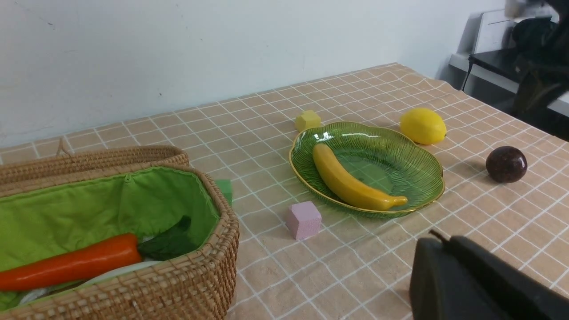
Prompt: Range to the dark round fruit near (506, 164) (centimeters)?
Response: 69.0 centimeters

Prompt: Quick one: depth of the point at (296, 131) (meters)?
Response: 0.810 meters

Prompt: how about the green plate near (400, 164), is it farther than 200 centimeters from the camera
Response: Nope

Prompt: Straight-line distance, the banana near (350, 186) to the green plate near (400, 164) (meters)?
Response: 0.151 meters

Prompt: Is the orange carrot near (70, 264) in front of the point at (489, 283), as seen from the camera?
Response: Nope

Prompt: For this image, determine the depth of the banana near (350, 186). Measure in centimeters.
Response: 60.2 centimeters

